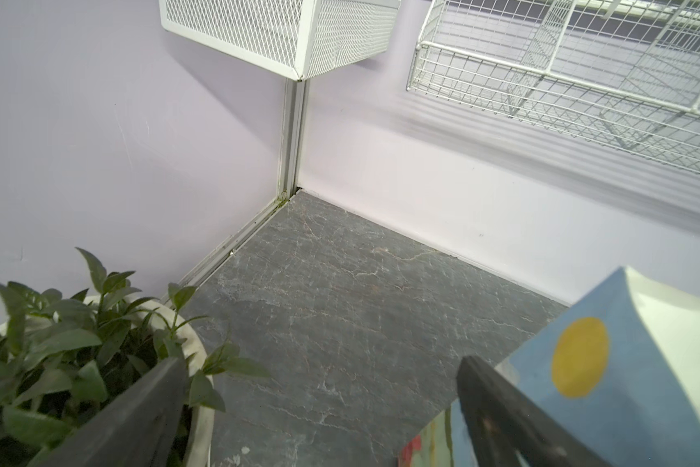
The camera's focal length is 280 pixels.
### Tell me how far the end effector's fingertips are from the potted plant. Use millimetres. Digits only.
133

